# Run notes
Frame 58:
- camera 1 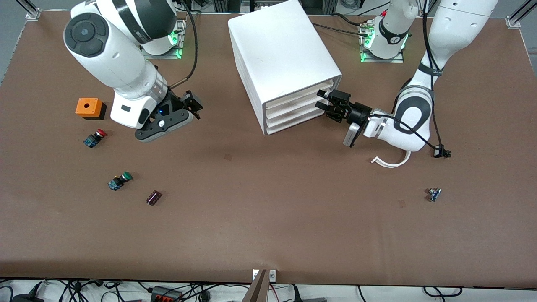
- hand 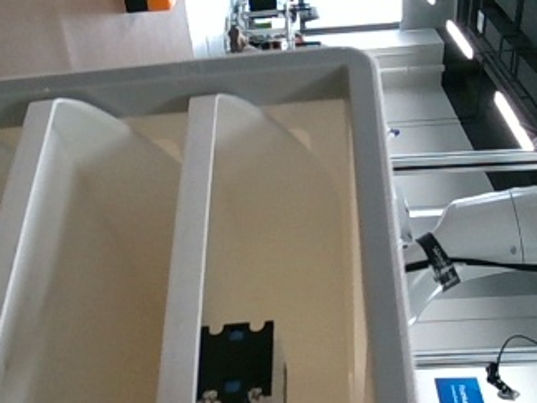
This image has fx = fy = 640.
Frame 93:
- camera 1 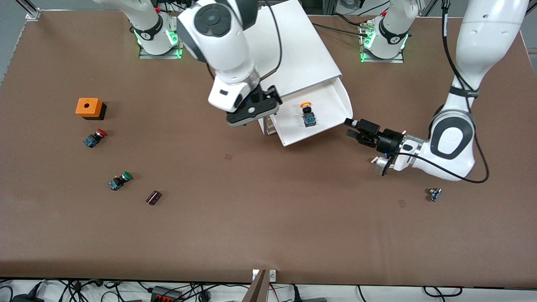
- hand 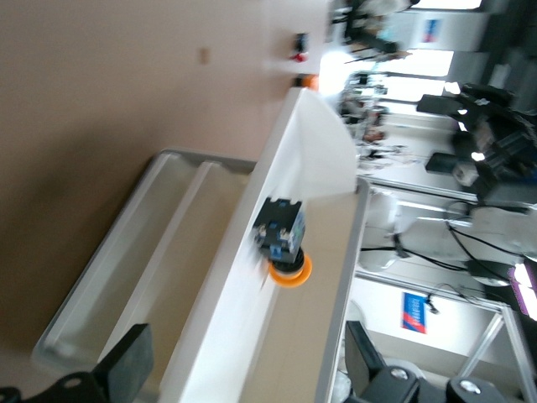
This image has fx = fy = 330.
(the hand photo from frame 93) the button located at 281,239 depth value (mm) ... 270
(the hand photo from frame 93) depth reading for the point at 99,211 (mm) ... 369
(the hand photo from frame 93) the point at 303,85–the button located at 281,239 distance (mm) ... 835
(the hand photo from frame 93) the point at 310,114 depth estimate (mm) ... 313
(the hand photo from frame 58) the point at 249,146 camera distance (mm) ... 274
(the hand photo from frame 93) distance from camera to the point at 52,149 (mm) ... 301
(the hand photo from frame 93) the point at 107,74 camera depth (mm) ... 345
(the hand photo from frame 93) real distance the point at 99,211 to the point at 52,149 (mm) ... 90
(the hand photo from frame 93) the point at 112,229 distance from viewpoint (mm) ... 382
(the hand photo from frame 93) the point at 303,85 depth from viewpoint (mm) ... 999
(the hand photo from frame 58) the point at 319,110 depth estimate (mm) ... 271
